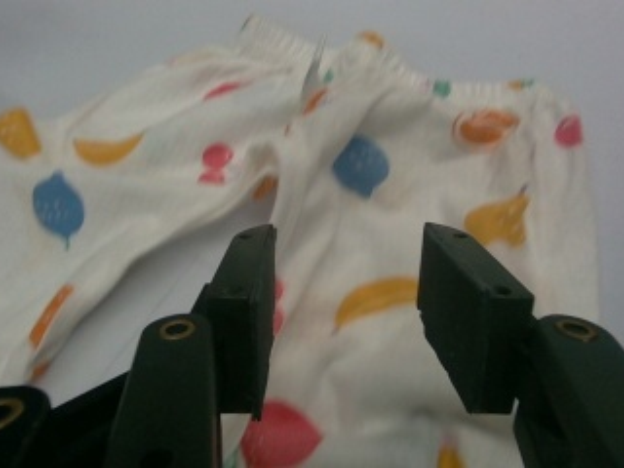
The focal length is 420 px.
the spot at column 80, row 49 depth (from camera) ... 274 mm.
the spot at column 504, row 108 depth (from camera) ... 216 mm.
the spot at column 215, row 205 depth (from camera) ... 205 mm.
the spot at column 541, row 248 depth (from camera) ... 177 mm.
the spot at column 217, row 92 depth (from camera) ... 243 mm.
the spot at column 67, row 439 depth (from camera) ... 61 mm.
